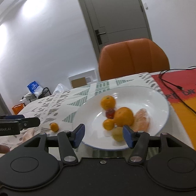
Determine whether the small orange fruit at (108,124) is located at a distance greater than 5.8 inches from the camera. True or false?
true

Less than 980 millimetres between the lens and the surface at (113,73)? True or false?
true

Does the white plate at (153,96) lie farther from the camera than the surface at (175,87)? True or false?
false

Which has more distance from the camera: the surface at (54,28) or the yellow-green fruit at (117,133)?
the surface at (54,28)

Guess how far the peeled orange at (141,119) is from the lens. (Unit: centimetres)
about 19.5 centimetres

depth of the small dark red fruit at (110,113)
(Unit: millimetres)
about 252 millimetres

